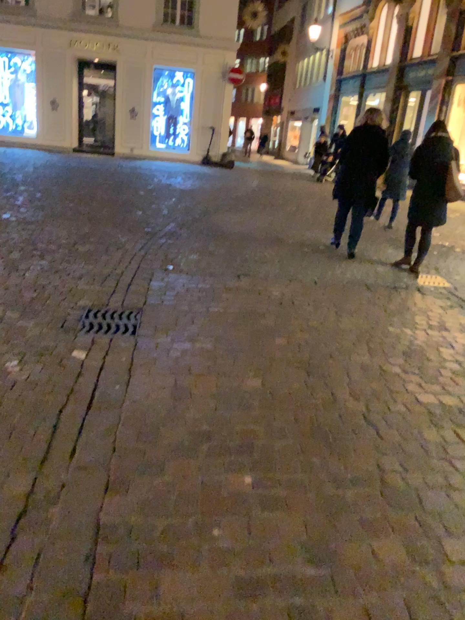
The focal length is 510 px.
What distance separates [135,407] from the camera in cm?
245

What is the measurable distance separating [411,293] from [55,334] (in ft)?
10.4

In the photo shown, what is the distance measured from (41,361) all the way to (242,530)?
1.59 metres

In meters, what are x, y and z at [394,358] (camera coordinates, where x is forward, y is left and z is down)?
(3.24, -1.04, 0.35)

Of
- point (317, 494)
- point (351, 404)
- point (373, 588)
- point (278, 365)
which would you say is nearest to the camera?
point (373, 588)

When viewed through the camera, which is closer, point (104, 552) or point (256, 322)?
point (104, 552)

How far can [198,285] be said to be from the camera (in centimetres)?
435

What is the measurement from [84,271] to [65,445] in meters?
2.59

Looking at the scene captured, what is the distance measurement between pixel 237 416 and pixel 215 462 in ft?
1.22

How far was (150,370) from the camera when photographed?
283 cm

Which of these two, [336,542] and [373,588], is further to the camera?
[336,542]

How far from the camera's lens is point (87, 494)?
186cm

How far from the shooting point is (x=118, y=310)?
12.1 feet

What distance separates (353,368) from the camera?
120 inches

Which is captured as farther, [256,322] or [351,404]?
[256,322]

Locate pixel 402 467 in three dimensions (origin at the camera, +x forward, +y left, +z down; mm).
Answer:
(2131, -711, 685)

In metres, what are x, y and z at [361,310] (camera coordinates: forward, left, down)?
(4.10, -1.04, 0.05)

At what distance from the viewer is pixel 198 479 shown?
6.46ft

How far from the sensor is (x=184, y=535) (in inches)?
66.7

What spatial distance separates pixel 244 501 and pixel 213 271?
3099mm

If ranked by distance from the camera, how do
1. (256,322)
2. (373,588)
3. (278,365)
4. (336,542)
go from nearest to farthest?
(373,588) → (336,542) → (278,365) → (256,322)

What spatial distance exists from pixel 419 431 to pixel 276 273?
265cm

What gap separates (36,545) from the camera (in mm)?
1623
